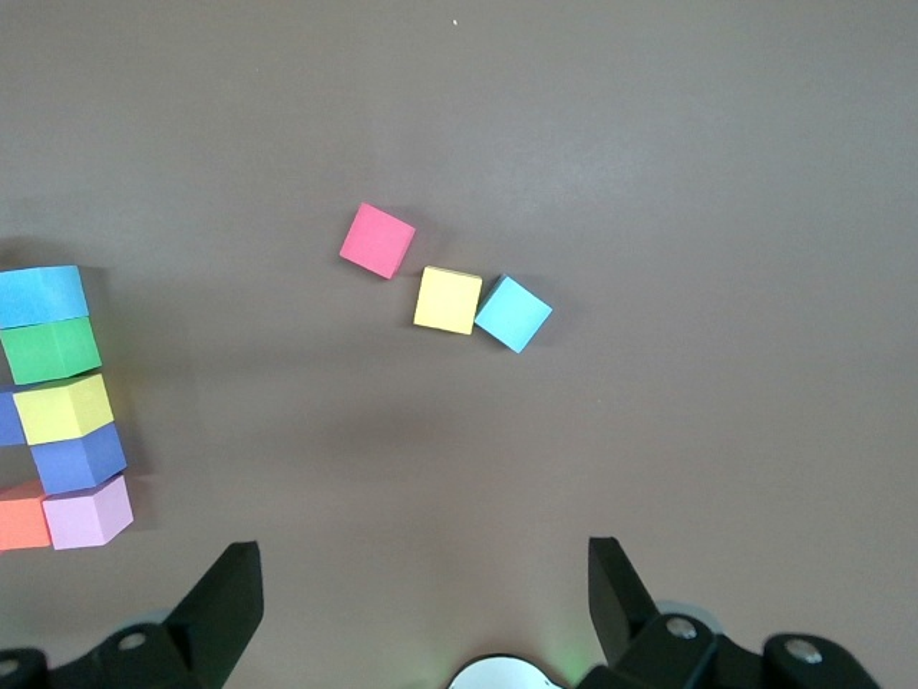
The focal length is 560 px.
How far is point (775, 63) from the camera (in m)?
0.589
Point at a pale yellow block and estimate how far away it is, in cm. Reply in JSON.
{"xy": [448, 297], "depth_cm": 58.3}
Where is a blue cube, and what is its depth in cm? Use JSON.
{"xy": [511, 315], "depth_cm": 58.9}
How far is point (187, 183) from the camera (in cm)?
62.1
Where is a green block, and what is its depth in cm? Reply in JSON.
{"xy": [55, 350], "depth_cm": 59.6}
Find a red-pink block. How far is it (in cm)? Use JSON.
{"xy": [377, 240], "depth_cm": 57.4}
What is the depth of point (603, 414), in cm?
66.4
